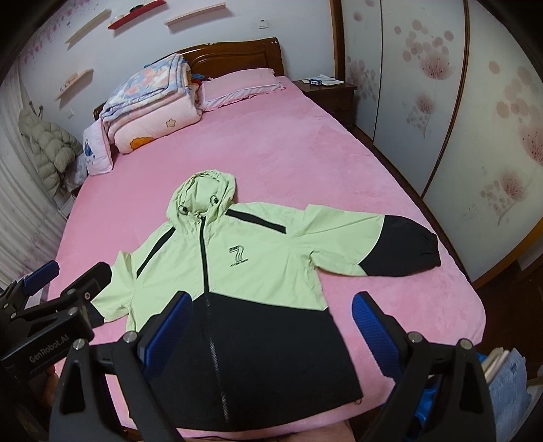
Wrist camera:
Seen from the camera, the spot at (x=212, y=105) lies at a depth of 1.247 m.
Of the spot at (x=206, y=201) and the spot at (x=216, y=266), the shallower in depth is the spot at (x=216, y=266).
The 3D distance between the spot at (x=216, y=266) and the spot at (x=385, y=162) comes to 1.593 m.
